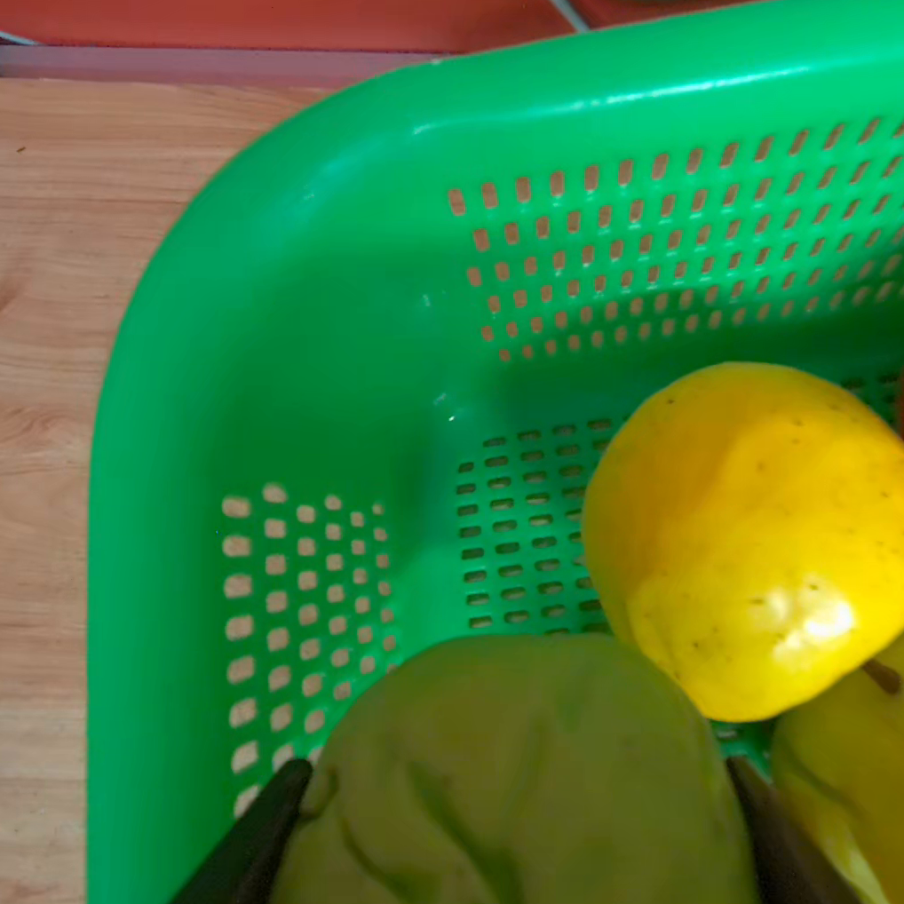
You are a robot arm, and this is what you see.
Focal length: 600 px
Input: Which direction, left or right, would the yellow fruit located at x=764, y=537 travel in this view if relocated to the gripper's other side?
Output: left
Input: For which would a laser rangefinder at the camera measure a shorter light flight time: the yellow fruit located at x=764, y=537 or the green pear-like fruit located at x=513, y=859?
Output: the green pear-like fruit
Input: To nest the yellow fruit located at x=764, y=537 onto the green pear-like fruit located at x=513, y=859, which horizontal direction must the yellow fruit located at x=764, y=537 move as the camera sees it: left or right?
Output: left
